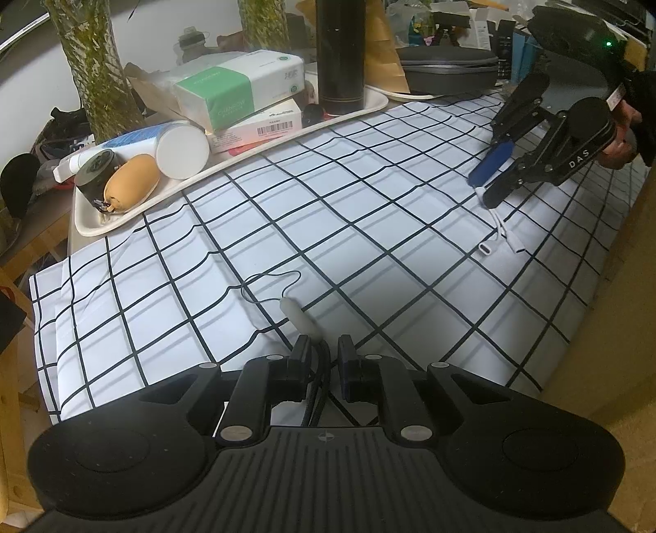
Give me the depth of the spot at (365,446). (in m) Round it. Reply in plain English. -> Looks like 0.06m.
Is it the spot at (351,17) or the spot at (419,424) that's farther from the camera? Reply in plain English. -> The spot at (351,17) sits farther back.
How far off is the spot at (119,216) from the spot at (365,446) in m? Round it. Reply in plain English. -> Close to 0.30m.
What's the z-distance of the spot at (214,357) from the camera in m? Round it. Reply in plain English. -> Depth: 0.17m.
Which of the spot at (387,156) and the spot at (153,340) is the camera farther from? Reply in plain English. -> The more distant is the spot at (387,156).
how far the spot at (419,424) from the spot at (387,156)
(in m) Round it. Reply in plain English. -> ~0.29m
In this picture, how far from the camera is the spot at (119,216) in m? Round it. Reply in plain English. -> Roughly 0.25m.
